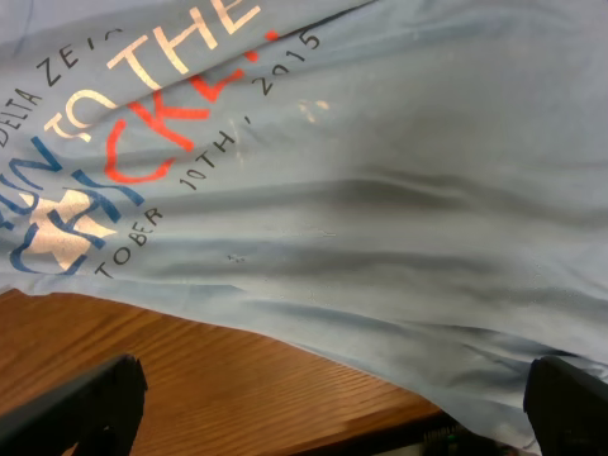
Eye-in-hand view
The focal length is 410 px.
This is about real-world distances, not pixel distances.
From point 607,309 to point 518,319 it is 66 millimeters.
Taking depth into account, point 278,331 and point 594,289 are 250 millimeters apart.
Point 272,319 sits 340 millimeters from the camera.
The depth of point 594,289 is 295 millimeters.
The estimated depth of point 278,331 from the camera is 344 millimeters.
